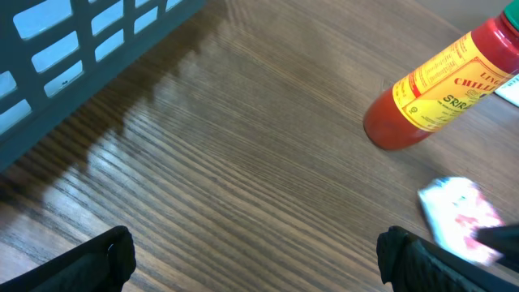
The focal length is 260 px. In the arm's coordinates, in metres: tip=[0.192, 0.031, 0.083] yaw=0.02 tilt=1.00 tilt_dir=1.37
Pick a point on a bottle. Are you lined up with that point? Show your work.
Bottle: pixel (442, 77)
Going straight down, the gripper lands at: (211, 263)
Offset right in the picture ≈ 0.157 m
Offset up in the picture ≈ 0.134 m
Picture right, in the arm's axes = (cos(yaw), sin(yaw)) = (cos(0.02), sin(0.02)) = (1.000, 0.020)
Picture up, in the arm's axes = (-sin(yaw), cos(yaw)) = (-0.020, 1.000)
Move = offset right × picture right + offset up × picture up = 0.157 × (1.000, 0.020) + 0.134 × (-0.020, 1.000) = (0.154, 0.137) m
Goal = tip + move = (0.192, 0.031) + (0.154, 0.137) = (0.346, 0.168) m
Length of the move = √(0.154² + 0.137²) = 0.206 m
Lined up (within 0.02 m)? 0.206 ≥ 0.02, so no
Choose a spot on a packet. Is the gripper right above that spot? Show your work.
Packet: pixel (462, 208)
Going straight down, the gripper lands at: (211, 263)
Offset right in the picture ≈ 0.222 m
Offset up in the picture ≈ 0.051 m
Picture right, in the arm's axes = (cos(yaw), sin(yaw)) = (cos(0.02), sin(0.02)) = (1.000, 0.020)
Picture up, in the arm's axes = (-sin(yaw), cos(yaw)) = (-0.020, 1.000)
Move = offset right × picture right + offset up × picture up = 0.222 × (1.000, 0.020) + 0.051 × (-0.020, 1.000) = (0.221, 0.055) m
Goal = tip + move = (0.192, 0.031) + (0.221, 0.055) = (0.413, 0.086) m
Length of the move = √(0.221² + 0.055²) = 0.228 m
Lined up (within 0.02 m)? 0.228 ≥ 0.02, so no
